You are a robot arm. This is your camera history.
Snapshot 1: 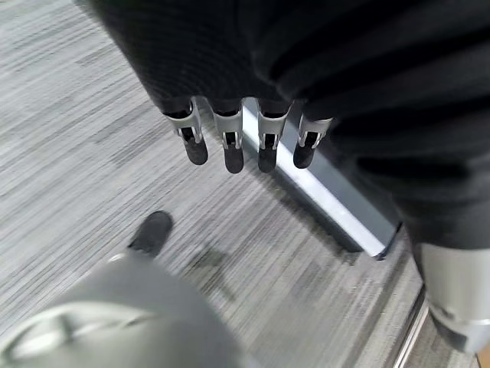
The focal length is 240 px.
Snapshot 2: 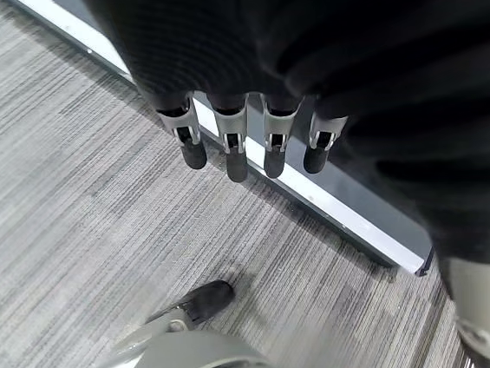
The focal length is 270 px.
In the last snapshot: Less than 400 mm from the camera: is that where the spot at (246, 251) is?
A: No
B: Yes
A
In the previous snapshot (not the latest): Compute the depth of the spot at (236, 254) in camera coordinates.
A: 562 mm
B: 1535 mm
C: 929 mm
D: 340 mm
A
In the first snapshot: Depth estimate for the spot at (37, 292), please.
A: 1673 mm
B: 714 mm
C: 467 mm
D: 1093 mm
C
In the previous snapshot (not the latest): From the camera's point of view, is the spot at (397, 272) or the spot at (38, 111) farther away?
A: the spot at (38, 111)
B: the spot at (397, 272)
B
